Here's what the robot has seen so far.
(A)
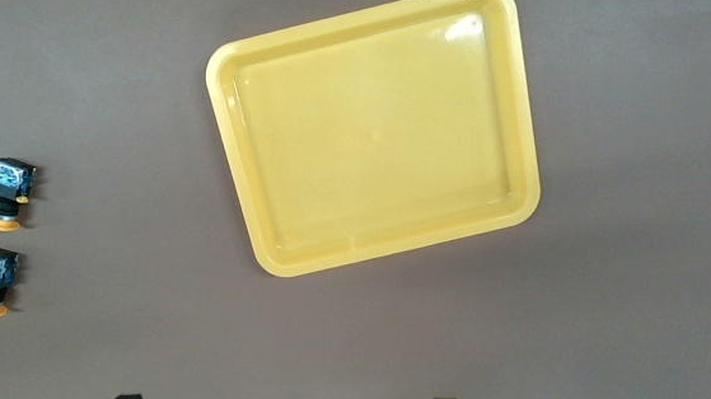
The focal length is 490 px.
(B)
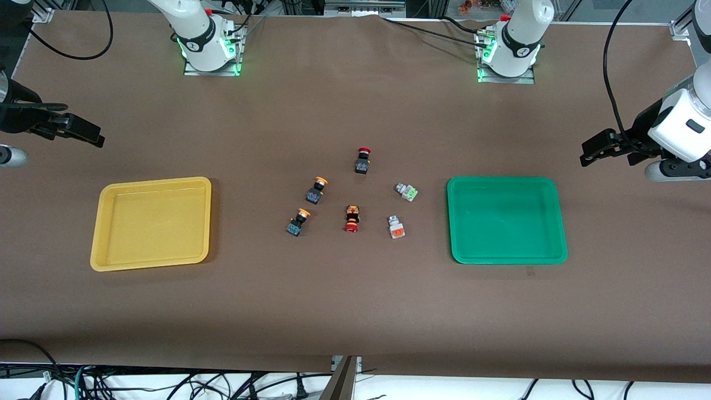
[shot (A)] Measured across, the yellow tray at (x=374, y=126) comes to 0.331 meters.
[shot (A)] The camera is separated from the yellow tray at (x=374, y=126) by 0.556 meters.
